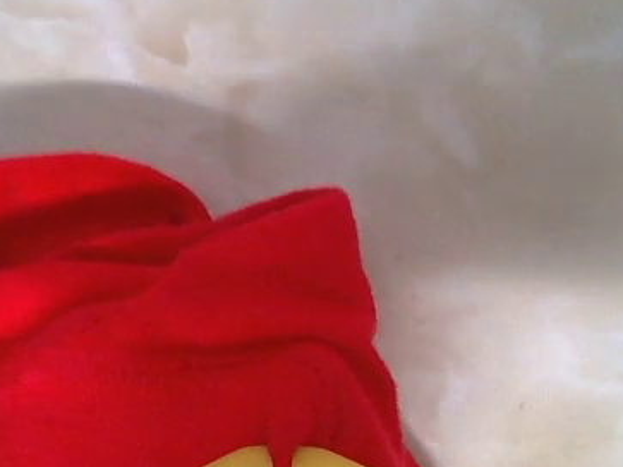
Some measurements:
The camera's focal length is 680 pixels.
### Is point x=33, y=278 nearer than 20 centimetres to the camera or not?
Yes

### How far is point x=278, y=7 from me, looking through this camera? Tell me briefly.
Maybe 15.3 centimetres.

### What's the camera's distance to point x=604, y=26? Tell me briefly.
Depth: 14.6 centimetres.

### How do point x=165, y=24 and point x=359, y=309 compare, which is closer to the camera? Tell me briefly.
Looks like point x=359, y=309.

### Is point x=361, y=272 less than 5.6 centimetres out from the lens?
No

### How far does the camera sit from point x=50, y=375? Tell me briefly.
Roughly 12.5 centimetres.

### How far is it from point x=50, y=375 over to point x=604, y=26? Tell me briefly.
Around 13.4 centimetres, point to point.

